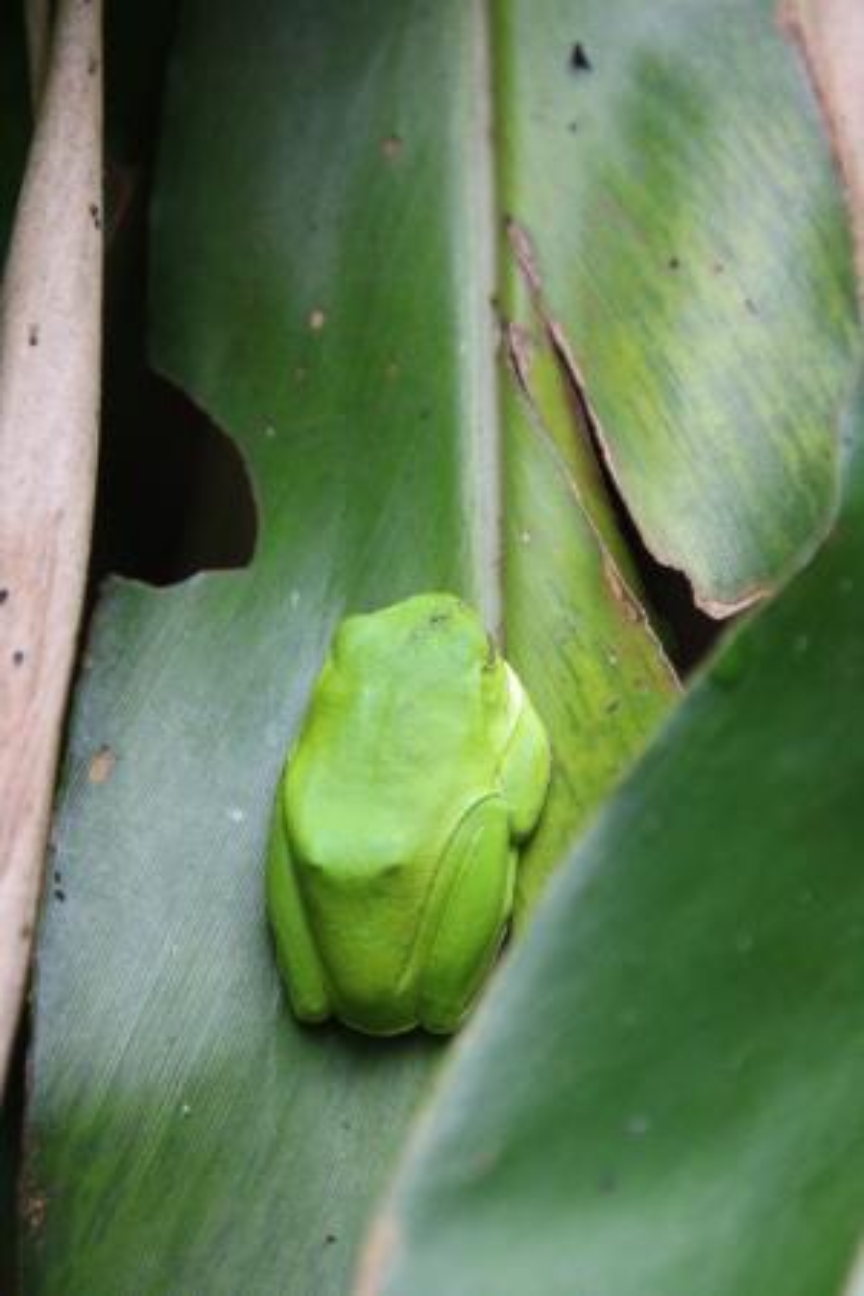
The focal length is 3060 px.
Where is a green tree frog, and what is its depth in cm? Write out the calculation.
Location: (401, 819)
Opposite edges: (367, 1032), (442, 594)
Size in pixels = √((442 − 367)² + (1032 − 594)²) = 444 px
Actual size ≈ 3.8 cm
Depth = focal length × actual size ÷ size in pixels = 3060 × 3.8 ÷ 444 = 26.2 cm
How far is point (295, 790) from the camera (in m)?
0.260
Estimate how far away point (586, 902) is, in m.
0.198
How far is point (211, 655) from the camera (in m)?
0.268
